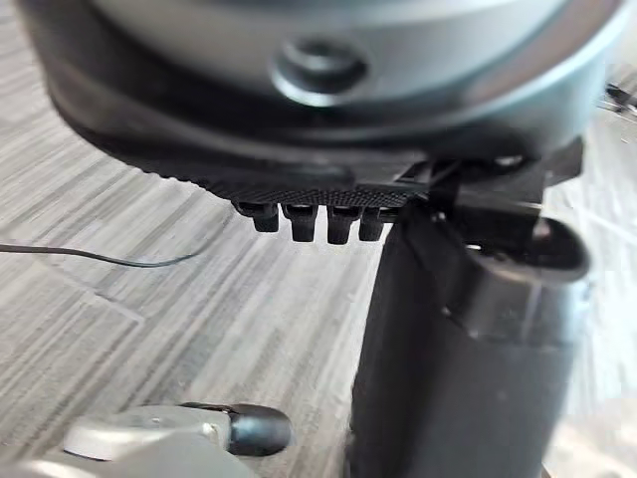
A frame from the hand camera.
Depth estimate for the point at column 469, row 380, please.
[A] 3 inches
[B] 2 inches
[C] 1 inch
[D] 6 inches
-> B
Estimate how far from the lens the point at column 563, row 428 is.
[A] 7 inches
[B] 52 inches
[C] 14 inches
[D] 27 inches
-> D
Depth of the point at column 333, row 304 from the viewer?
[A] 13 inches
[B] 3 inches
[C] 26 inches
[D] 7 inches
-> C
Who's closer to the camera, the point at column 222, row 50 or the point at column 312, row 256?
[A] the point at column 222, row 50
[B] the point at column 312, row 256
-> A
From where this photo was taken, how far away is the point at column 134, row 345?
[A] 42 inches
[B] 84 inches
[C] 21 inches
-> C
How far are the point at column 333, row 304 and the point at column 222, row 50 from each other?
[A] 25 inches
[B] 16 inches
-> A
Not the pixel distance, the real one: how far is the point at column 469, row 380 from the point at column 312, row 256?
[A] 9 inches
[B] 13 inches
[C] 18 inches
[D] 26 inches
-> D
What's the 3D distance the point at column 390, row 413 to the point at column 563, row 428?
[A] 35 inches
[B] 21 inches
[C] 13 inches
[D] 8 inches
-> A
